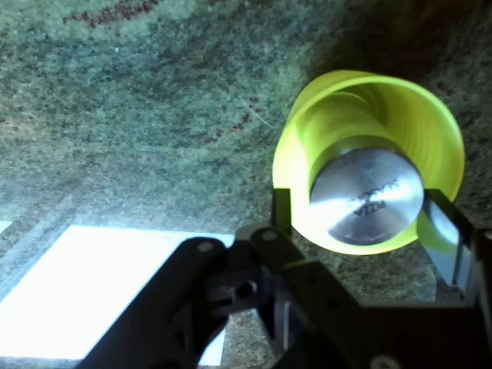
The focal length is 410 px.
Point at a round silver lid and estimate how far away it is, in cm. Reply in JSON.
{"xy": [368, 184], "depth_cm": 15.1}
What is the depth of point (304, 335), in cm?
8.5
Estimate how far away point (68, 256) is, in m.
0.276
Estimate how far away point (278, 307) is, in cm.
10.0
